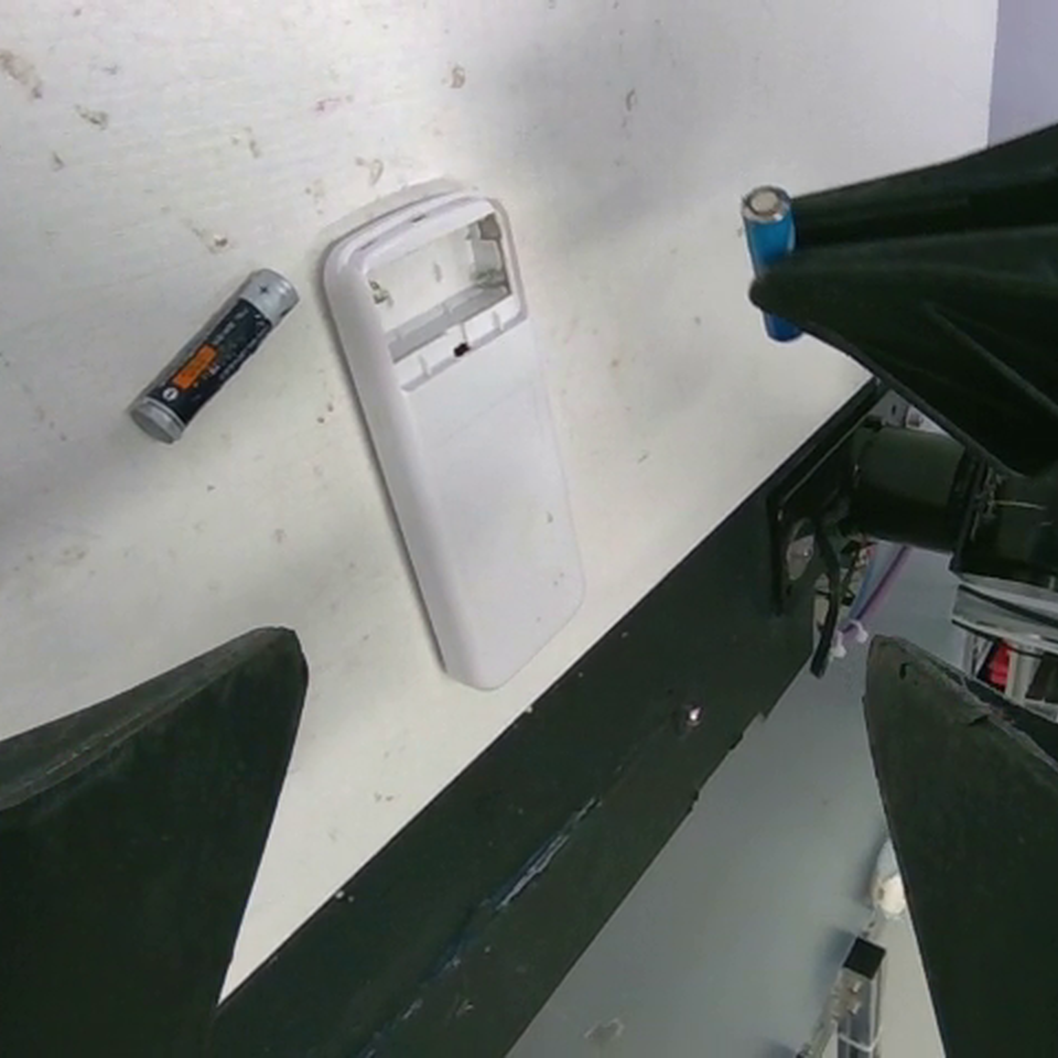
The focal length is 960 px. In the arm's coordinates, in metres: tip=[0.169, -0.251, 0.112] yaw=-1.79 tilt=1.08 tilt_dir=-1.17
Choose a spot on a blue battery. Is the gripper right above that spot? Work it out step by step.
Blue battery: pixel (765, 203)
Going straight down, the gripper lands at: (186, 526)
Offset right in the image ≈ 0.087 m
Offset up in the image ≈ 0.064 m
Image right, in the arm's axes = (cos(yaw), sin(yaw)) = (cos(-1.79), sin(-1.79)) = (-0.217, -0.976)
Image up, in the arm's axes = (-sin(yaw), cos(yaw)) = (0.976, -0.217)
Move = offset right × image right + offset up × image up = 0.087 × (-0.217, -0.976) + 0.064 × (0.976, -0.217) = (0.044, -0.099) m
Goal = tip + move = (0.169, -0.251) + (0.044, -0.099) = (0.213, -0.350) m
Distance to move = √(0.044² + (-0.099)²) = 0.108 m
Lined up (within 0.02 m)? 0.108 ≥ 0.02, so no
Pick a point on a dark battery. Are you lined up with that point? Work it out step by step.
Dark battery: pixel (195, 375)
Going straight down, the gripper lands at: (186, 526)
Offset right in the image ≈ 0.001 m
Offset up in the image ≈ 0.033 m
Image right, in the arm's axes = (cos(yaw), sin(yaw)) = (cos(-1.79), sin(-1.79)) = (-0.217, -0.976)
Image up, in the arm's axes = (-sin(yaw), cos(yaw)) = (0.976, -0.217)
Move = offset right × image right + offset up × image up = 0.001 × (-0.217, -0.976) + 0.033 × (0.976, -0.217) = (0.032, -0.008) m
Goal = tip + move = (0.169, -0.251) + (0.032, -0.008) = (0.201, -0.259) m
Distance to move = √(0.032² + (-0.008)²) = 0.033 m
Lined up (within 0.02 m)? 0.033 ≥ 0.02, so no
